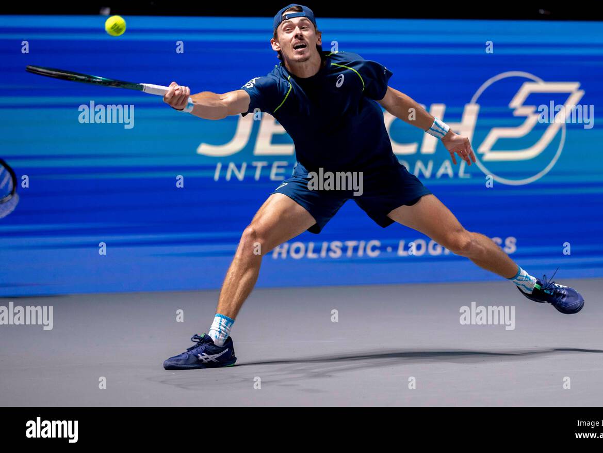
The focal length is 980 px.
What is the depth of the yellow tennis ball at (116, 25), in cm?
499.2
